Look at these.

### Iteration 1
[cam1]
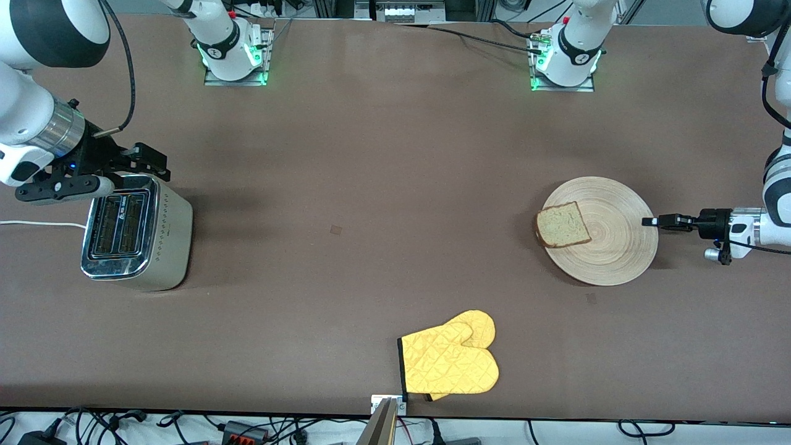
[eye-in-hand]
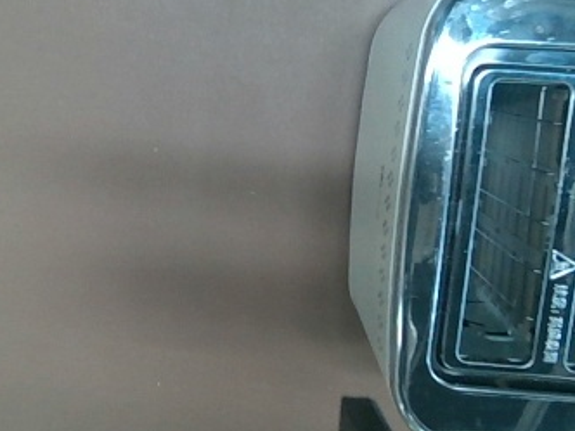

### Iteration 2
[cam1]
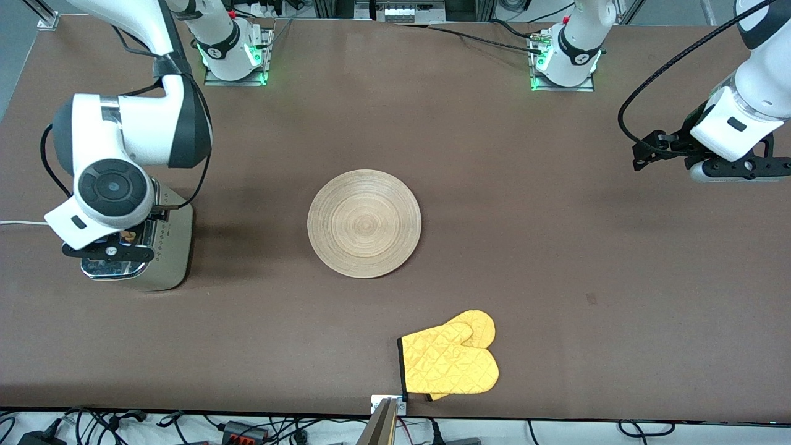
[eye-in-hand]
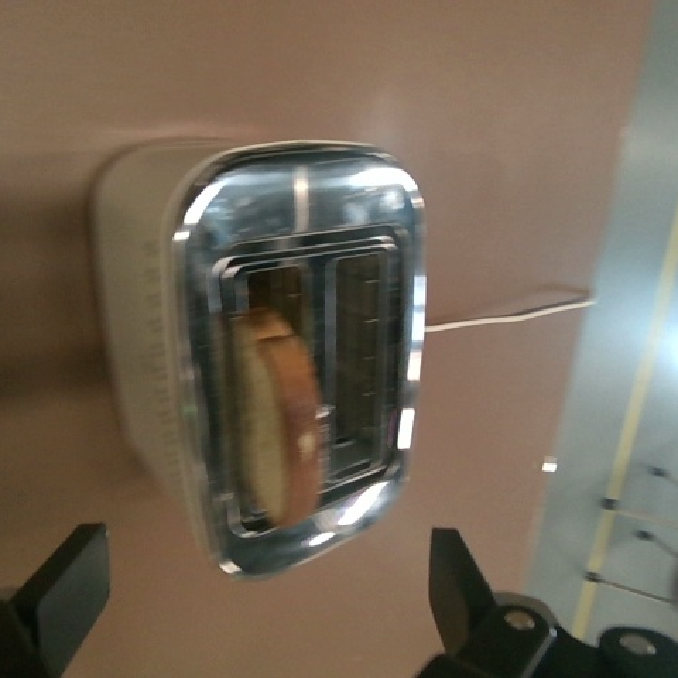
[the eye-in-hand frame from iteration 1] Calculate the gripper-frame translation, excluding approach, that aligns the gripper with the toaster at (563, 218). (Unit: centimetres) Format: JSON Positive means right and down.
{"right_cm": 18.8, "down_cm": -1.8}
